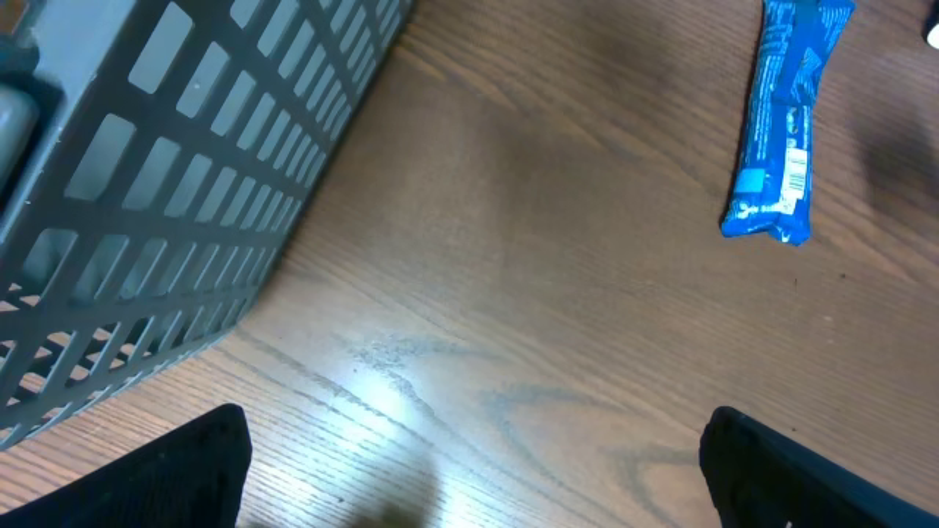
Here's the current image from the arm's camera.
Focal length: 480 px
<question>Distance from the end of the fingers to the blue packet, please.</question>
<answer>Approximately 42.1 centimeters</answer>
